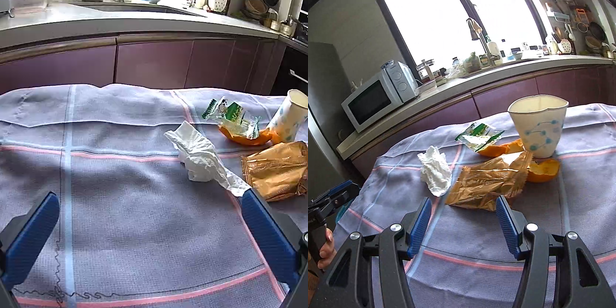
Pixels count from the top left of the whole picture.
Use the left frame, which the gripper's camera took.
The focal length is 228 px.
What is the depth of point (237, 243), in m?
0.17
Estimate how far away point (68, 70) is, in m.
0.52
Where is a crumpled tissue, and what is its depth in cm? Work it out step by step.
Position in the image: (198, 156)
Endpoints: (188, 178), (216, 153)
Span in the image = sqrt((216 - 188)^2 + (178 - 153)^2) = 38 px
True span ≈ 3.8 cm
Distance = focal length * true span / span in the image = 228 * 3.8 / 38 = 22.8 cm
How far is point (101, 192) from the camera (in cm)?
19.7
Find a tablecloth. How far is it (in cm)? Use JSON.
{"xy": [129, 221], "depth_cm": 17.9}
